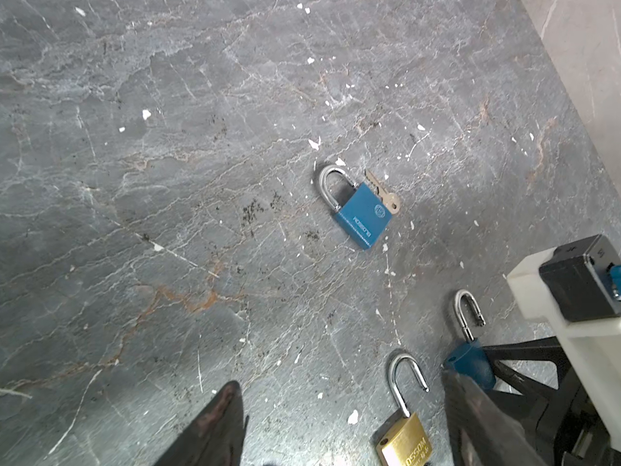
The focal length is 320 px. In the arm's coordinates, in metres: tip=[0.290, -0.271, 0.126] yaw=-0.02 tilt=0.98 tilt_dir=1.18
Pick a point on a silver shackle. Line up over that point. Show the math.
Silver shackle: at (402, 356)
Going straight down, the gripper lands at: (252, 390)
Error right in the image ≈ 0.105 m
Error up in the image ≈ 0.017 m
Image right, in the arm's axes = (cos(yaw), sin(yaw)) = (cos(-0.02), sin(-0.02)) = (1.000, -0.020)
Image up, in the arm's axes = (-sin(yaw), cos(yaw)) = (0.020, 1.000)
Move = error right × image right + error up × image up = 0.105 × (1.000, -0.020) + 0.017 × (0.020, 1.000) = (0.105, 0.015) m
Target = tip + move = (0.290, -0.271) + (0.105, 0.015) = (0.395, -0.256) m
Length of the move = √(0.105² + 0.015²) = 0.106 m
Lined up to begin with (within 0.02 m)? 0.106 ≥ 0.02, so no
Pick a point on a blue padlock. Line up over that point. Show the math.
Blue padlock: at (364, 217)
Going straight down, the gripper lands at: (252, 390)
Error right in the image ≈ 0.066 m
Error up in the image ≈ 0.106 m
Image right, in the arm's axes = (cos(yaw), sin(yaw)) = (cos(-0.02), sin(-0.02)) = (1.000, -0.020)
Image up, in the arm's axes = (-sin(yaw), cos(yaw)) = (0.020, 1.000)
Move = error right × image right + error up × image up = 0.066 × (1.000, -0.020) + 0.106 × (0.020, 1.000) = (0.068, 0.105) m
Target = tip + move = (0.290, -0.271) + (0.068, 0.105) = (0.358, -0.166) m
Length of the move = √(0.068² + 0.105²) = 0.125 m
Lined up to begin with (within 0.02 m)? 0.125 ≥ 0.02, so no
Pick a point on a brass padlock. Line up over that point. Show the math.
Brass padlock: at (405, 448)
Going straight down, the gripper lands at: (252, 390)
Error right in the image ≈ 0.101 m
Error up in the image ≈ -0.034 m
Image right, in the arm's axes = (cos(yaw), sin(yaw)) = (cos(-0.02), sin(-0.02)) = (1.000, -0.020)
Image up, in the arm's axes = (-sin(yaw), cos(yaw)) = (0.020, 1.000)
Move = error right × image right + error up × image up = 0.101 × (1.000, -0.020) + (-0.034) × (0.020, 1.000) = (0.100, -0.036) m
Target = tip + move = (0.290, -0.271) + (0.100, -0.036) = (0.390, -0.307) m
Length of the move = √(0.100² + (-0.036)²) = 0.106 m
Lined up to begin with (within 0.02 m)? 0.106 ≥ 0.02, so no
